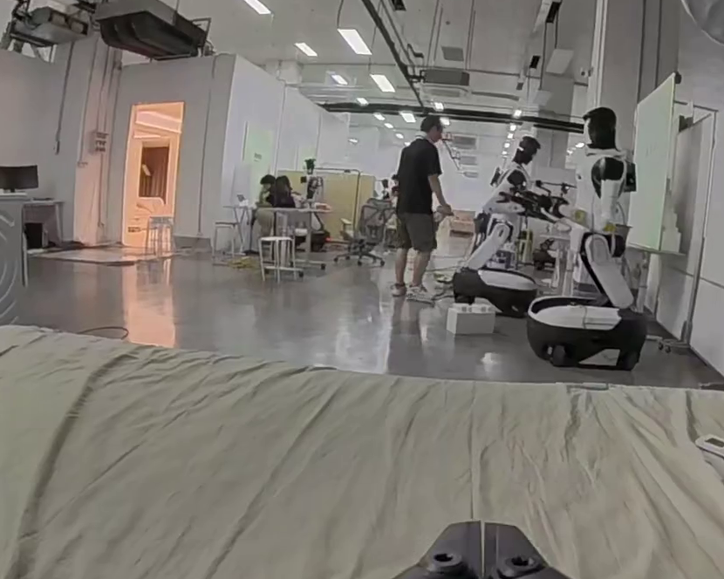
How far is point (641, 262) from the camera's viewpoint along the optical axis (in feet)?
12.002

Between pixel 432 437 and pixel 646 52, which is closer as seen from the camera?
pixel 432 437

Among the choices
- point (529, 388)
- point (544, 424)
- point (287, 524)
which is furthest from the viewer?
point (529, 388)

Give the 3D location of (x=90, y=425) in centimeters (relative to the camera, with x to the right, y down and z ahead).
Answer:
(-43.7, 20.0, 70.1)

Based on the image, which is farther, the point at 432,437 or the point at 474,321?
the point at 474,321

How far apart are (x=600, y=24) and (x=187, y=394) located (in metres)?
6.438

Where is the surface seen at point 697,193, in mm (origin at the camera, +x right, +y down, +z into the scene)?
(2390, -752, 2979)

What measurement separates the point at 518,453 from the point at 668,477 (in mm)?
226

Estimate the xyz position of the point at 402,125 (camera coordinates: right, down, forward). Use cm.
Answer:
(52.9, -244.3, 713.7)

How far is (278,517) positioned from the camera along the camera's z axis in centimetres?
52.0

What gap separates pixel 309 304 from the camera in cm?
427.4

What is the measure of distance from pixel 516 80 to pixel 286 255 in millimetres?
4529

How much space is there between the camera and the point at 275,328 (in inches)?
137.67

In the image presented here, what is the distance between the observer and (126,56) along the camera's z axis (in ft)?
23.550

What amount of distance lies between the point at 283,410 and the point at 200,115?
23.360 ft

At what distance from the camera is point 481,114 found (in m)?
6.960

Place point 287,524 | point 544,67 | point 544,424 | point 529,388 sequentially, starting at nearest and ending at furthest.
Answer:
1. point 287,524
2. point 544,424
3. point 529,388
4. point 544,67

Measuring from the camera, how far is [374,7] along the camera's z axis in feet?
22.531

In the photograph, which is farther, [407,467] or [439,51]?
[439,51]

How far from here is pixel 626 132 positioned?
514.8 centimetres

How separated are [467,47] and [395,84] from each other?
1.293 meters

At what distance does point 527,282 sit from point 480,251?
480 mm

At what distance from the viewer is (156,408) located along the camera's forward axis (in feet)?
2.612
